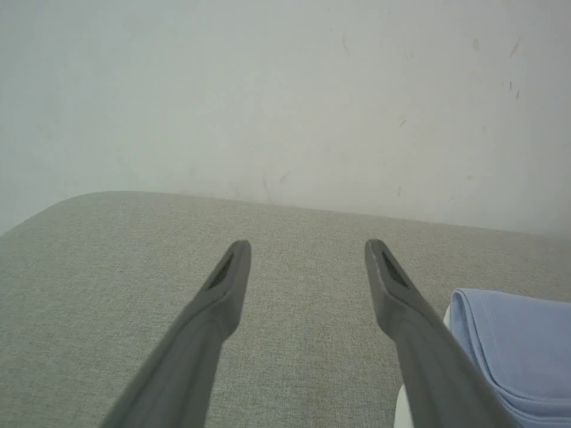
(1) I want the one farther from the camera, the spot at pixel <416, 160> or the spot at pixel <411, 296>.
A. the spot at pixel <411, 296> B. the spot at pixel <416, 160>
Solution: B.
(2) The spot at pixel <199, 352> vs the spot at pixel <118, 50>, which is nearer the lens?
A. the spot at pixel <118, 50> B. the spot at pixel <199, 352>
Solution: B.
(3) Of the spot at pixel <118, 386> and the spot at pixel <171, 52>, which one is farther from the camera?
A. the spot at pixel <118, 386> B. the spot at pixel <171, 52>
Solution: B.
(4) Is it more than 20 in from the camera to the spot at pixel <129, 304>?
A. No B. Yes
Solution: A.
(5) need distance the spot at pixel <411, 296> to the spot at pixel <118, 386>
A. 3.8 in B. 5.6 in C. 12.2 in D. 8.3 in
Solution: D.
